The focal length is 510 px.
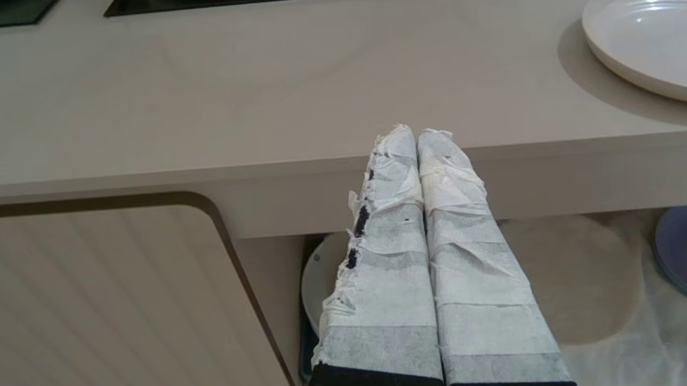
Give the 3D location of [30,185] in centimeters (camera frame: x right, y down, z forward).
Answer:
(-25.7, -0.6, 43.6)

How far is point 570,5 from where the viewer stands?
1.711 ft

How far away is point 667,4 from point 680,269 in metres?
0.429

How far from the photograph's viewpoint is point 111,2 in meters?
0.641

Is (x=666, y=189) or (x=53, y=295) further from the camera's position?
(x=53, y=295)

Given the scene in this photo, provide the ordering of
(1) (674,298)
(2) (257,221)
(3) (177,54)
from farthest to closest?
(1) (674,298), (3) (177,54), (2) (257,221)

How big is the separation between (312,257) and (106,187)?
18.25 inches

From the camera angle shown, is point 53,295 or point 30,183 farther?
point 53,295

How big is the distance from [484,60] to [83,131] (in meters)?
0.370

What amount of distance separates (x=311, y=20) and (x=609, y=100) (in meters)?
0.313

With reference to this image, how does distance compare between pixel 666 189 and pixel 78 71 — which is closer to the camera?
pixel 666 189

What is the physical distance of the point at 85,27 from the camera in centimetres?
60.5

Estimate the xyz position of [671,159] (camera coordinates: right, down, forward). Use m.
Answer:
(0.265, -0.027, 0.395)

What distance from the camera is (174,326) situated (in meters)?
0.583

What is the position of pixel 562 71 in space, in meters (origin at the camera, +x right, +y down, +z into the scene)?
(0.195, -0.108, 0.441)

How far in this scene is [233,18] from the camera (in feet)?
1.897

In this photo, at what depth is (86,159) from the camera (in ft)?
1.451

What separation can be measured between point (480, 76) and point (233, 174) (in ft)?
0.757

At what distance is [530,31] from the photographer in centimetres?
49.2

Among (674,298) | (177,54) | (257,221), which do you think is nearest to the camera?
(257,221)

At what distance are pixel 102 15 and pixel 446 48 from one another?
41.6 centimetres

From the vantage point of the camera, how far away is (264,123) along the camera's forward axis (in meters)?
0.442

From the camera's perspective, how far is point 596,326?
0.722m
